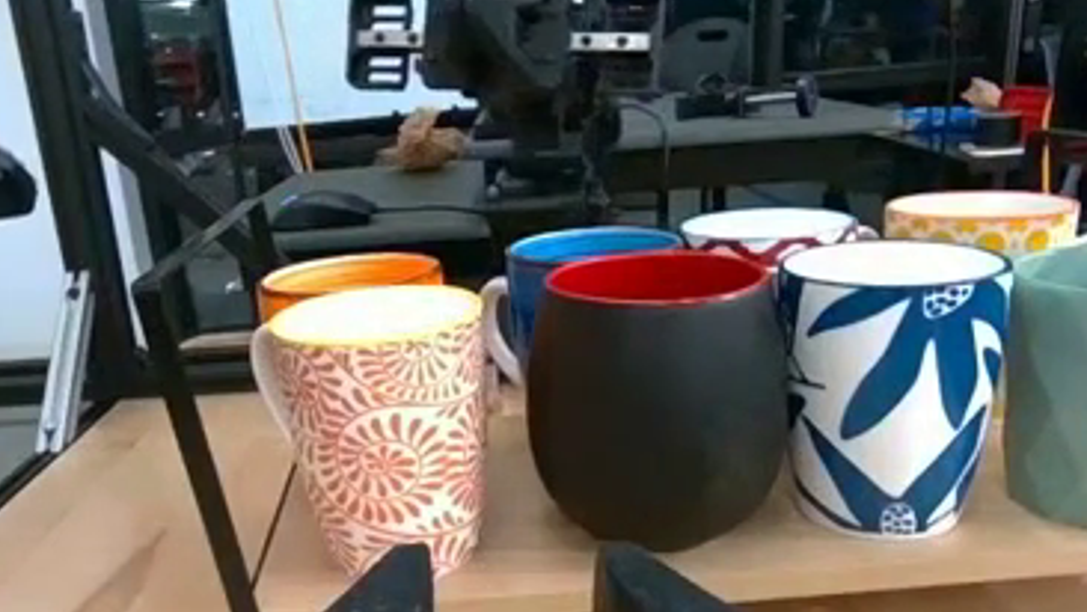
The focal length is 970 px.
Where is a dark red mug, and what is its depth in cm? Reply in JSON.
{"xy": [657, 357], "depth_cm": 34.5}
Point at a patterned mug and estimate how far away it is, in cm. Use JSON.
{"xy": [366, 355], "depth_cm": 33.8}
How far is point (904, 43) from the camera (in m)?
2.900
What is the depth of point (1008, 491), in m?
0.404
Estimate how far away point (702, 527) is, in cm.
37.6
